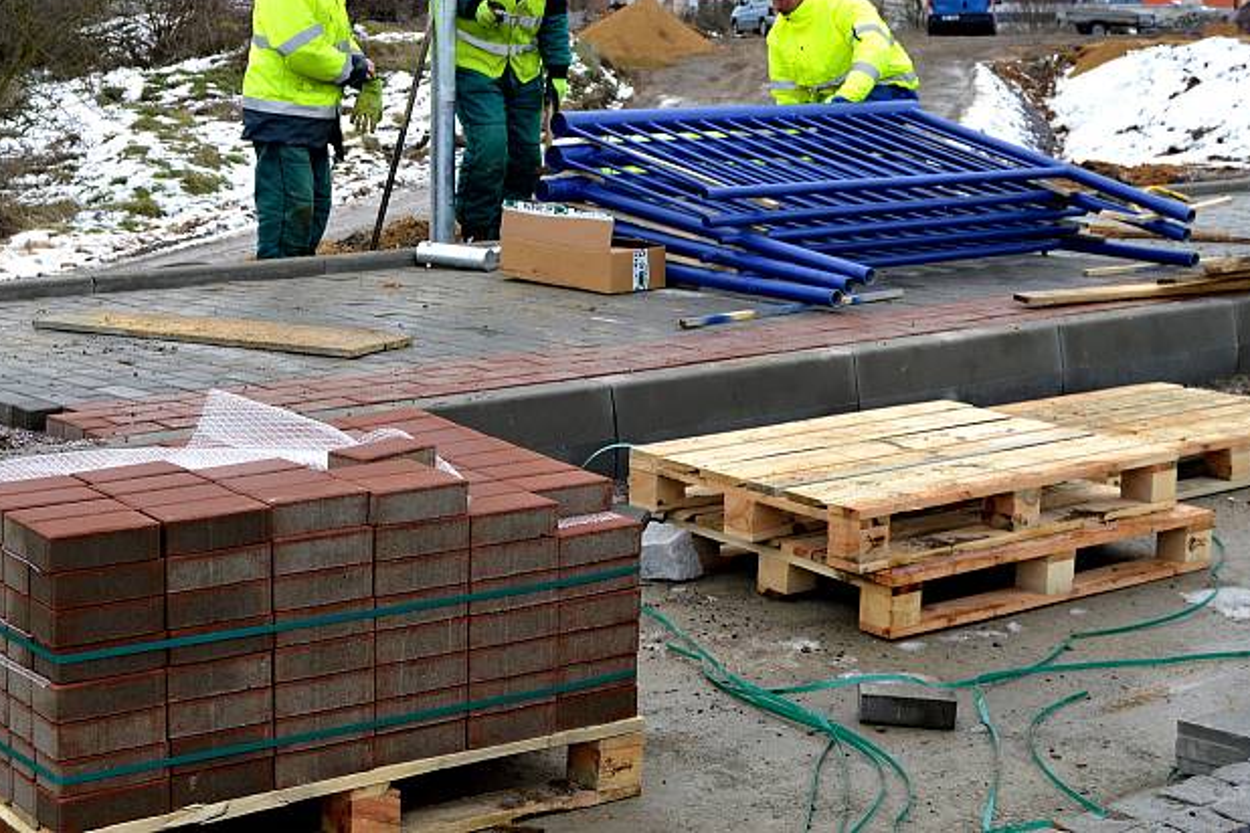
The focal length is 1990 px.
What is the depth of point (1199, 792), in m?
4.71
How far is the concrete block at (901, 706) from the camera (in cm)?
555.1
